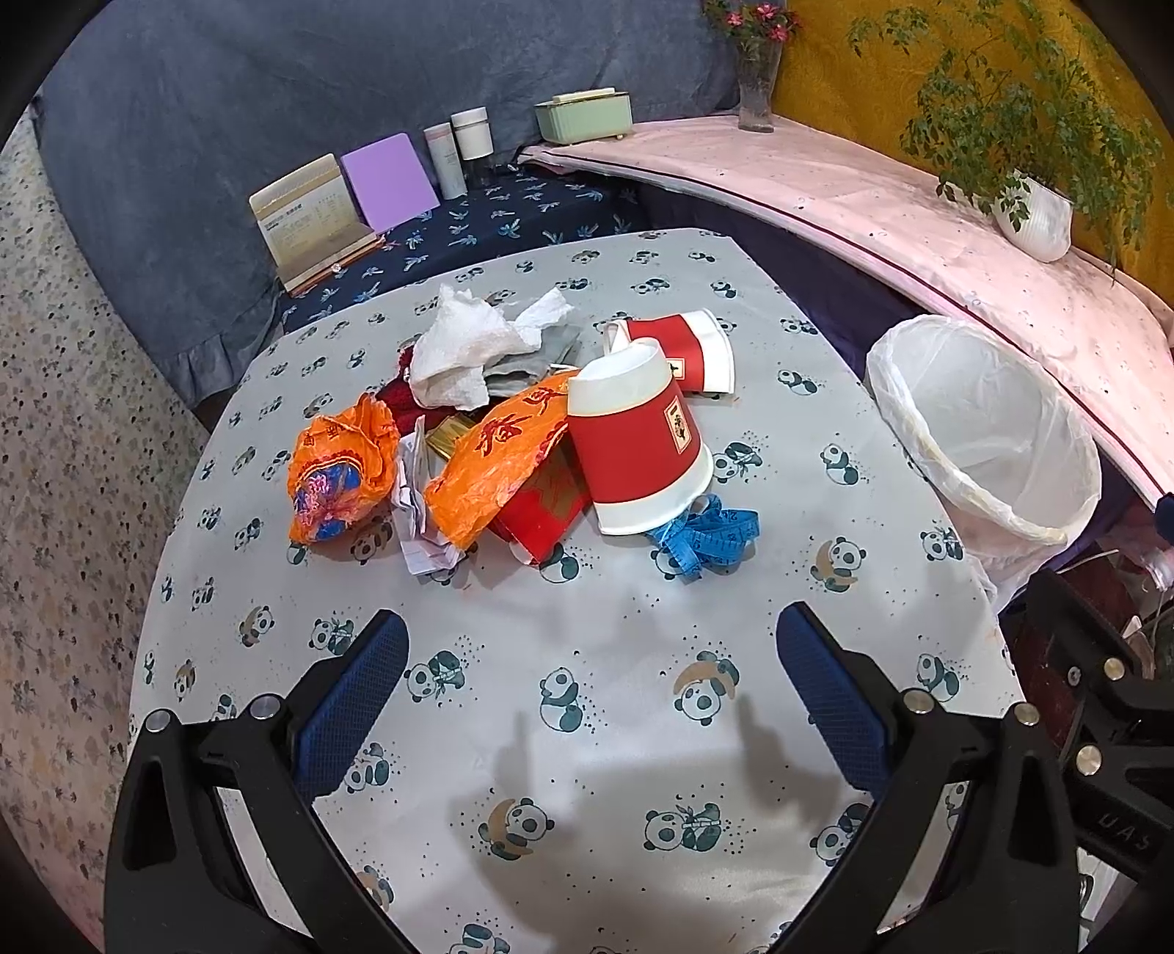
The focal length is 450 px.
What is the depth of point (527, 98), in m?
0.787
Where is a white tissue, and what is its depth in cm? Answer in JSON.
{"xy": [467, 336], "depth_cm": 29.9}
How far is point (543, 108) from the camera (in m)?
0.750
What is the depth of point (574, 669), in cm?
21.5
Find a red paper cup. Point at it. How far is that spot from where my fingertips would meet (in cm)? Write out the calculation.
Where the fingertips would meet: at (587, 594), depth: about 13.1 cm
Red paper cup: at (646, 461), depth: about 22.6 cm
Forward = object depth - fingertip depth = 22.6 - 13.1 = 9.5 cm
Right of the fingertips: about 2.9 cm
Down from the fingertips: about -4.2 cm
Distance = sqrt(forward^2 + right^2 + down^2) = sqrt(9.5^2 + 2.9^2 + (-4.2)^2) = 10.8 cm
